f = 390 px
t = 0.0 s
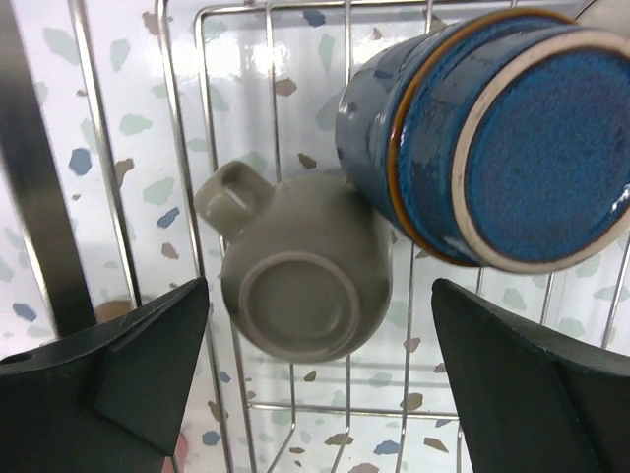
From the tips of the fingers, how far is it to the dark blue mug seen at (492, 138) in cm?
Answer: 9.0cm
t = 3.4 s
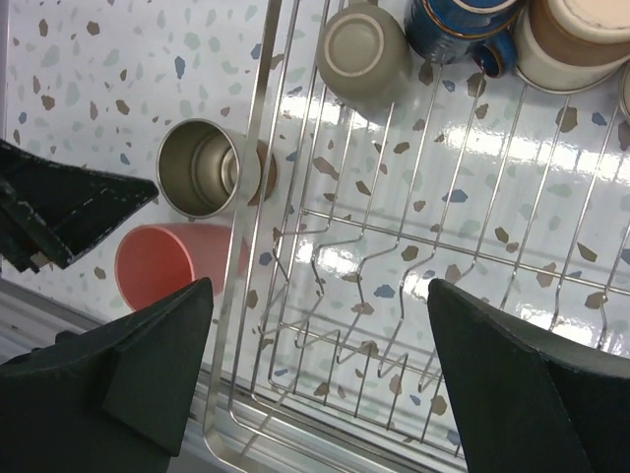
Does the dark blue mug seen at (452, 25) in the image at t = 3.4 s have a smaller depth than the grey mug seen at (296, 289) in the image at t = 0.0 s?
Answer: no
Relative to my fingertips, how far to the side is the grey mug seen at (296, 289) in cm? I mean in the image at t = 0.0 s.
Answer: left 0.7cm
